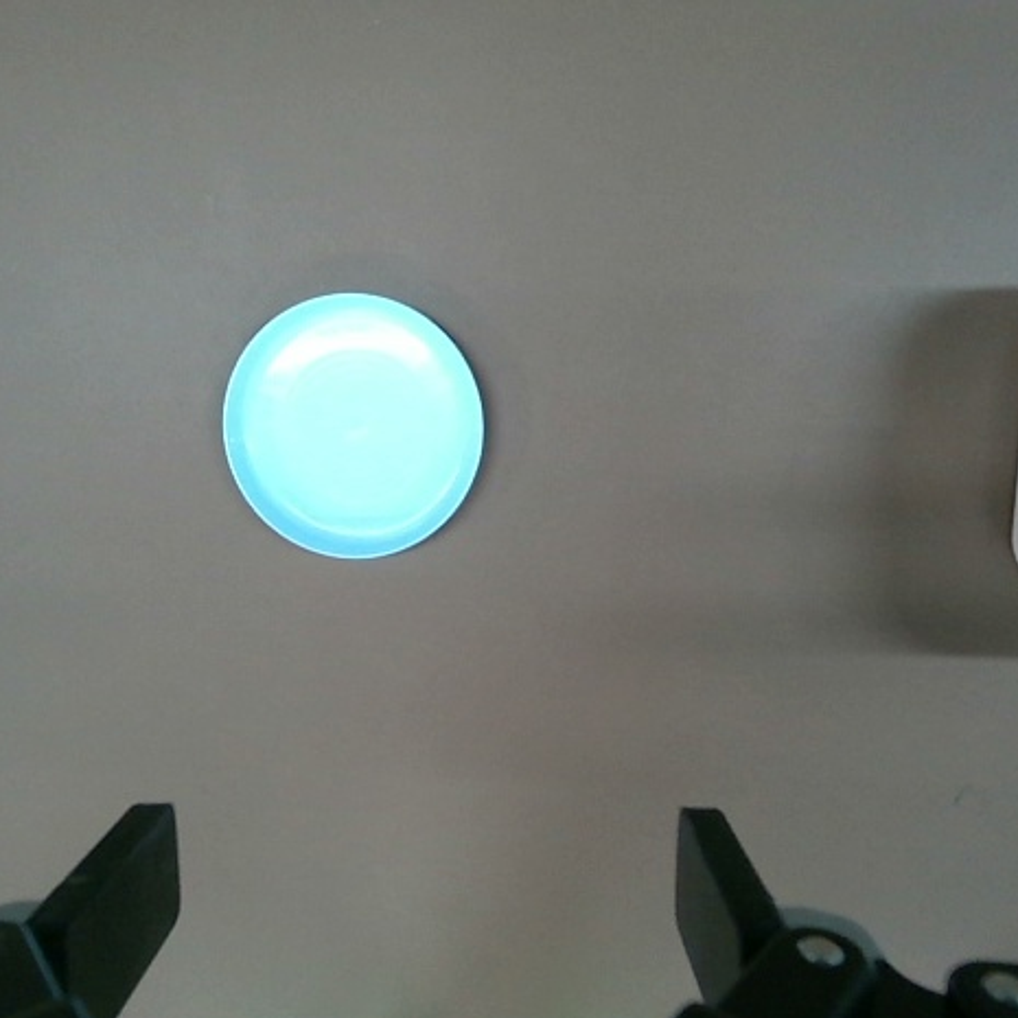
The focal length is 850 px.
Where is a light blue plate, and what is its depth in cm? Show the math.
Pixel: (353, 406)
Endpoints: (353, 294), (353, 557)
Size in the image = 557 - 294 = 263 px
True size ~ 18.4 cm
Depth = focal length * true size / size in the image = 850 * 18.4 / 263 = 59.5 cm
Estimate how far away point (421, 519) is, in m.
0.609
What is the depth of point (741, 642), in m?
0.621
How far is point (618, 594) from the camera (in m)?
0.621
